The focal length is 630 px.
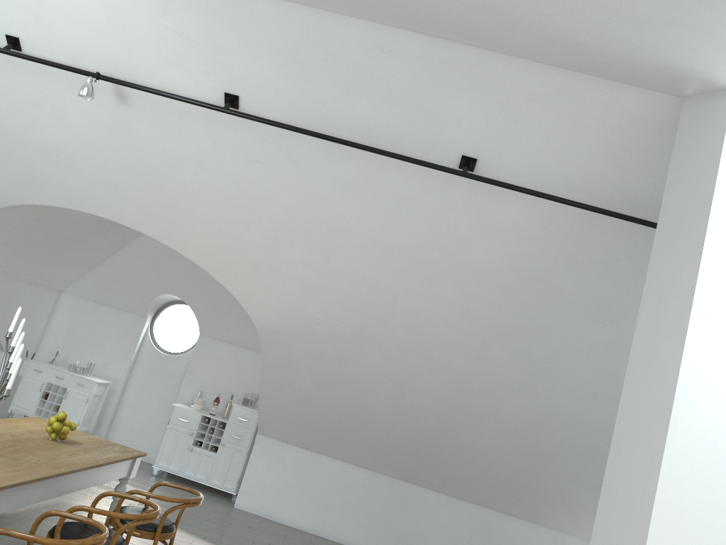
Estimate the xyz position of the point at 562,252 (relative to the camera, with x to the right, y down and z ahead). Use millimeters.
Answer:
(1584, -5, 4988)

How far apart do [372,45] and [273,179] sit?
150 cm

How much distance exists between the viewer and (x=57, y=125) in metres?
5.54

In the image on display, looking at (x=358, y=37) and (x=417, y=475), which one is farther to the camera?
(x=417, y=475)

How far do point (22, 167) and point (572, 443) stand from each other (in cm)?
607

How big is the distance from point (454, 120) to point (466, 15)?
4.32 feet

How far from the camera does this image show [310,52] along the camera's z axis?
14.7 feet

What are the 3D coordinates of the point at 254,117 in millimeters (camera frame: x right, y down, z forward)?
(-821, -1033, 4770)

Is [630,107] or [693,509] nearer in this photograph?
[693,509]

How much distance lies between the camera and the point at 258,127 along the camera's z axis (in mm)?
4997

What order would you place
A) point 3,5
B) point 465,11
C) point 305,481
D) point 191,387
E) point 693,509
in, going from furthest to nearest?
point 191,387
point 305,481
point 3,5
point 465,11
point 693,509

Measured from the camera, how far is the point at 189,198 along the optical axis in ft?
18.6

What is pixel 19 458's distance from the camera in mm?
3892

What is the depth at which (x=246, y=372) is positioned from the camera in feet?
28.9

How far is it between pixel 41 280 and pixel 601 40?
7.91 metres

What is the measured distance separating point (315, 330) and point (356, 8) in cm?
341

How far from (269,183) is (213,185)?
1.77 ft

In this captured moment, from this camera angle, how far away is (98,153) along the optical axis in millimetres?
5626

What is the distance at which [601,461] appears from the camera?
648 centimetres

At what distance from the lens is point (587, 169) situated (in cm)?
449

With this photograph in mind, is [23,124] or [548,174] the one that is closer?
[548,174]

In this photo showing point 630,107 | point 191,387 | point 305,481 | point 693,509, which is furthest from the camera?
point 191,387

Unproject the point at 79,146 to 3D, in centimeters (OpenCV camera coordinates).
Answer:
(-255, -96, 564)
